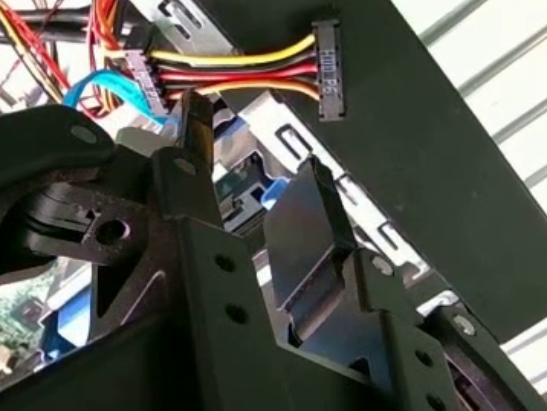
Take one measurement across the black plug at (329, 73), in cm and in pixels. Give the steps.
True size ≈ 2.3 cm
Edges: (326, 20), (332, 119)
Size in pixels = sqrt((332 - 326)^2 + (119 - 20)^2) = 99 px
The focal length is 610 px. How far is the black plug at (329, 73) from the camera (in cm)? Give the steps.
Distance from the camera = focal length * true size / size in pixels = 610 * 2.3 / 99 = 14.2 cm
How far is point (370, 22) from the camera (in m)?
0.149
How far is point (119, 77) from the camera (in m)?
0.211
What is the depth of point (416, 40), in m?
0.151
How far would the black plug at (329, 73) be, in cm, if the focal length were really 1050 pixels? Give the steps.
Distance from the camera = focal length * true size / size in pixels = 1050 * 2.3 / 99 = 24.4 cm
